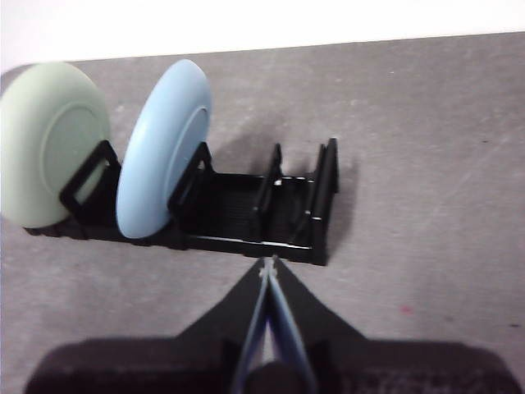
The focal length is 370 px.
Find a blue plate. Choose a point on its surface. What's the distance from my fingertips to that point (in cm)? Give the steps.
Where the fingertips would meet: at (268, 267), depth ≈ 13.4 cm
Blue plate: at (170, 130), depth ≈ 33.0 cm
Ahead = object depth - fingertip depth = 33.0 - 13.4 = 19.6 cm
Right of the fingertips ≈ -8.8 cm
Down from the fingertips ≈ -8.4 cm
Straight-line distance = sqrt(ahead^2 + right^2 + down^2) = sqrt(19.6^2 + (-8.8)^2 + (-8.4)^2) = 23.1 cm
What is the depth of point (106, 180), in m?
0.518
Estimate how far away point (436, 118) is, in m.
0.527
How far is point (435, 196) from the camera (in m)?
0.434
